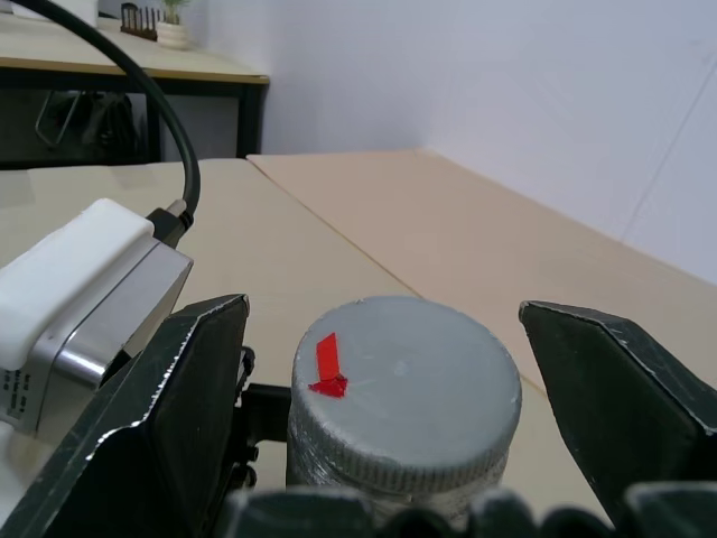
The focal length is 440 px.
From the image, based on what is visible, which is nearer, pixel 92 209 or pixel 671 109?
pixel 92 209

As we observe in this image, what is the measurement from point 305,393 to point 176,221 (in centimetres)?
8.5

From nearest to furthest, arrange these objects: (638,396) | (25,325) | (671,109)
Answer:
(638,396)
(25,325)
(671,109)

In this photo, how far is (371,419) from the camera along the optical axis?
0.231ft

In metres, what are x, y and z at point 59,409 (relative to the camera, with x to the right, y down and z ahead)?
(-0.065, 0.031, 0.097)

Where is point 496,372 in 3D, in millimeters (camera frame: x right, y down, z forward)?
(26, 19, 80)

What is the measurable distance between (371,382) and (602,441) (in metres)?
0.040

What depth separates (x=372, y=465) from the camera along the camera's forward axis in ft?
0.219

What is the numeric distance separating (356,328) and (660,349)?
0.051m

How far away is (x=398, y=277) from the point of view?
1.419ft

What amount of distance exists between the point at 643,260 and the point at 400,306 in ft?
2.069

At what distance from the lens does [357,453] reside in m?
0.067

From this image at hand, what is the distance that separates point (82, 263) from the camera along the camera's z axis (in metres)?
0.101

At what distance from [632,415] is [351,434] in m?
0.043

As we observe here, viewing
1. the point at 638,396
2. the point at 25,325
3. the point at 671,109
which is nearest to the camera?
the point at 638,396

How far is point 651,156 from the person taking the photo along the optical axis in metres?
0.586

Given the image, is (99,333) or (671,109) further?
(671,109)

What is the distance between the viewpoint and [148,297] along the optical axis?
0.109m

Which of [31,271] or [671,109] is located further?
[671,109]

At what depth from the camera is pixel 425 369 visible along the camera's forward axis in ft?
0.263

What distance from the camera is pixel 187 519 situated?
0.209 feet

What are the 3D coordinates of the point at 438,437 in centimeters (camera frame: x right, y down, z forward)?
(1.3, 2.7, 7.0)
